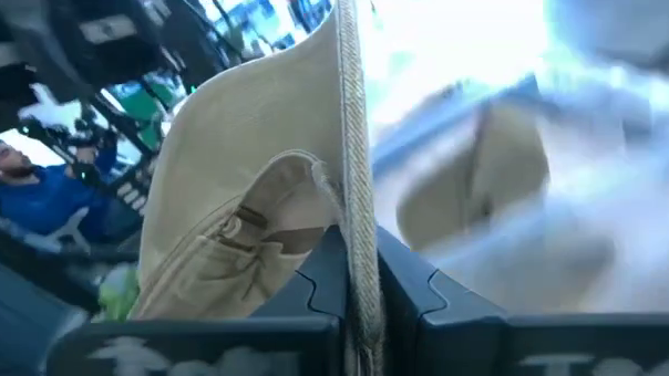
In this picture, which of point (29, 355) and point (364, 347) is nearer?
point (364, 347)

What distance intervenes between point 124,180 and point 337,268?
6.709 ft

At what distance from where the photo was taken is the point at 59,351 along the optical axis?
35 mm

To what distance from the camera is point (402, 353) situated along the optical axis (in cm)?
6.9

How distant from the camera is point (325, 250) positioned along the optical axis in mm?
86

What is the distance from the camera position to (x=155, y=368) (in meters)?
0.04

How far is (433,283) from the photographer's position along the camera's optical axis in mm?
69

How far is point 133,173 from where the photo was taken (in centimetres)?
183.4

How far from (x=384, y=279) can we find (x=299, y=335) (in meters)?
0.05

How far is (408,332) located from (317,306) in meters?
0.02

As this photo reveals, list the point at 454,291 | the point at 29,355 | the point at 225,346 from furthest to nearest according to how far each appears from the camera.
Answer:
the point at 29,355
the point at 454,291
the point at 225,346

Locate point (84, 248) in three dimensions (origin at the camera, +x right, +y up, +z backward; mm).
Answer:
(-378, -92, -536)

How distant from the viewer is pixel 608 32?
181.1 cm

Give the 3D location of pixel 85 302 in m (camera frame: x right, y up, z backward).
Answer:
(-0.384, -0.177, -0.546)

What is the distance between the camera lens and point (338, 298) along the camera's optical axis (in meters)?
0.06

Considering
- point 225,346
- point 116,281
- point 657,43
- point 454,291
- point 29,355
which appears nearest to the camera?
point 225,346

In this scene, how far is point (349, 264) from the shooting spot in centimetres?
8.0

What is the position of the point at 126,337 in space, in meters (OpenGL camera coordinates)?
(-0.020, -0.015, -0.034)

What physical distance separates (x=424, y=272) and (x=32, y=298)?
2.512ft

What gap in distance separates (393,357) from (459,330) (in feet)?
0.11

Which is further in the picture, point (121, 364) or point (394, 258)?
point (394, 258)
